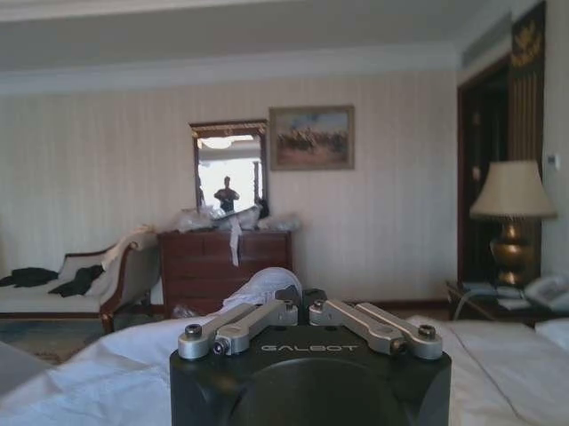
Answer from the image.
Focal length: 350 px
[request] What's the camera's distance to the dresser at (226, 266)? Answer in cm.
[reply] 302.5 cm
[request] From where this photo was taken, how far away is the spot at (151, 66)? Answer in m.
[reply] 3.430 m
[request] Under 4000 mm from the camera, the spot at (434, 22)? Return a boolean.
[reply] True
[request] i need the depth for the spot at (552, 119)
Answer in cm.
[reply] 200.8 cm
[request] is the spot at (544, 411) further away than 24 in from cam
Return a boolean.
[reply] True
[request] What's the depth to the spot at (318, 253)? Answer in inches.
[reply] 136.3 in
